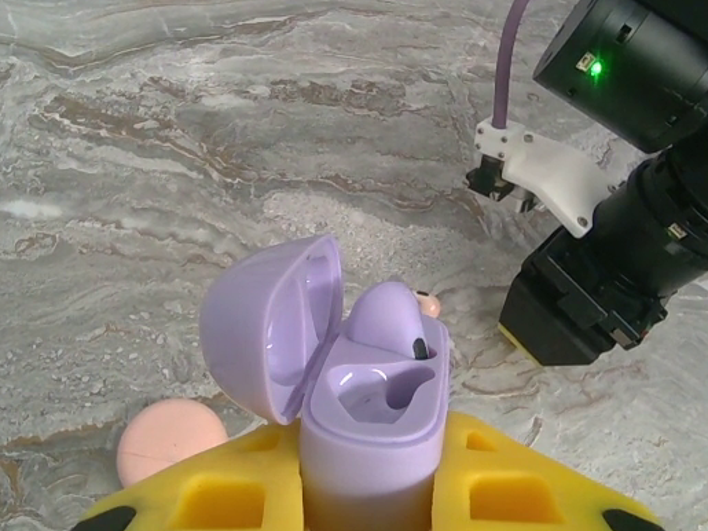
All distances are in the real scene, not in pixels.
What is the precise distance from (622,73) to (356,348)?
0.571 ft

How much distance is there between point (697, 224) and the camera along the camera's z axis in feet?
0.75

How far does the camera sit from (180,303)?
307 millimetres

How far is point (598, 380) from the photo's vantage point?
0.35 meters

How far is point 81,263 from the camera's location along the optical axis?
304 millimetres

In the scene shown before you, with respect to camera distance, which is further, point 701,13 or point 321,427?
point 701,13

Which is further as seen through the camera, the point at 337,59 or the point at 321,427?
the point at 337,59

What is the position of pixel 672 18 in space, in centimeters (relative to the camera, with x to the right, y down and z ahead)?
(11.4, -8.8, 18.8)

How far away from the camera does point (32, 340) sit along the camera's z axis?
0.28 meters

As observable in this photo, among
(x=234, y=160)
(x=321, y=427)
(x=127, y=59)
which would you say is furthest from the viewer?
(x=127, y=59)

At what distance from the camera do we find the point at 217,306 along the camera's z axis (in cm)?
7.6

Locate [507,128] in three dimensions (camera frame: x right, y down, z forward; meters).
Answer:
(0.086, -0.076, 0.298)

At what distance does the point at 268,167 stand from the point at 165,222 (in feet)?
0.28

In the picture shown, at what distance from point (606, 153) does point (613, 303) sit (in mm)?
291

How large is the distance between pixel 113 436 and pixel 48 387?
41 millimetres

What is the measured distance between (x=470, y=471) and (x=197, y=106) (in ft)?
1.23

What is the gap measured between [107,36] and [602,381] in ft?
1.44

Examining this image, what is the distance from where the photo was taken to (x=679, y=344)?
0.39m

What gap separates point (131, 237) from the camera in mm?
321

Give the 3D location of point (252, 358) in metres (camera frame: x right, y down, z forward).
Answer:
(-0.013, 0.012, 0.072)

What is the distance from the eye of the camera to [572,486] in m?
0.07

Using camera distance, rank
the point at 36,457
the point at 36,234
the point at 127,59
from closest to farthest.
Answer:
the point at 36,457 < the point at 36,234 < the point at 127,59

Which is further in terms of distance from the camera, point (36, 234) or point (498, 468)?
point (36, 234)
